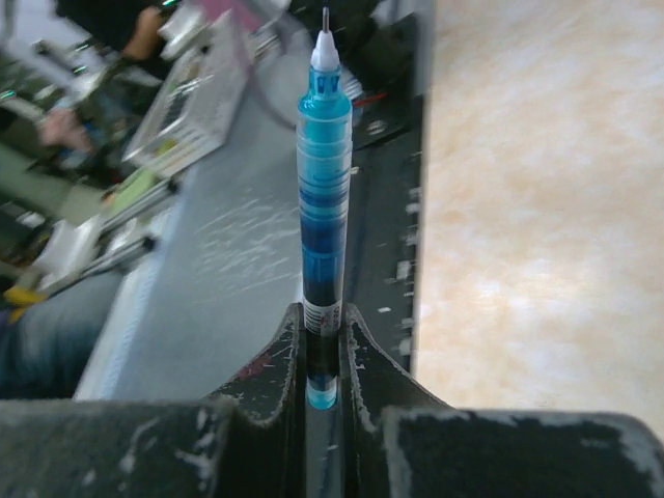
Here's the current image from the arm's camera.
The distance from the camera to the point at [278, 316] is 43.7 cm.
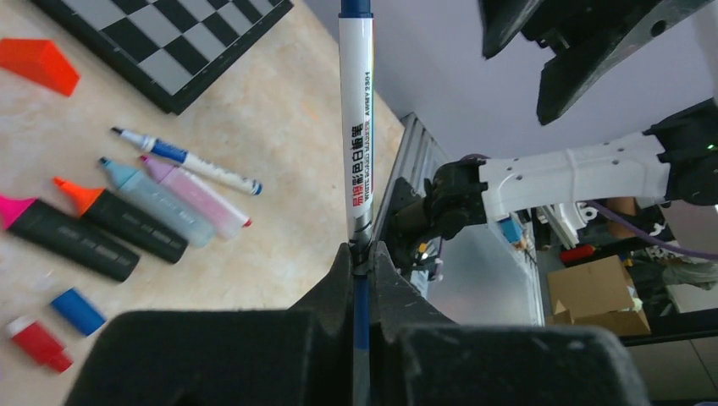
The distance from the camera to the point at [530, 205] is 45.0 cm.
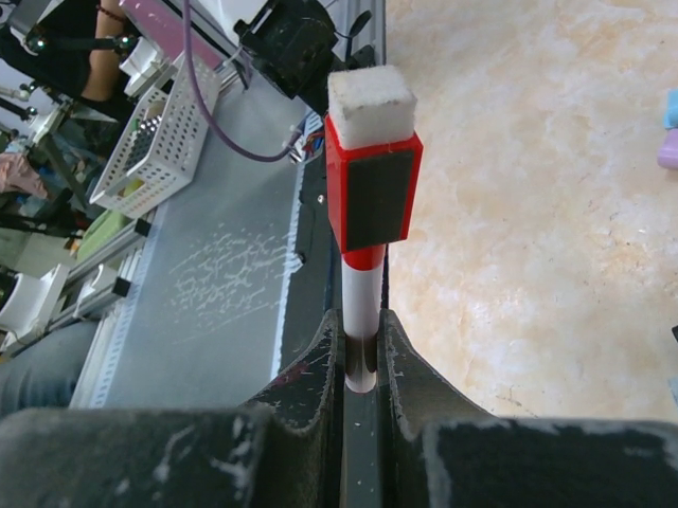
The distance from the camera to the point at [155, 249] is 77.0 cm.
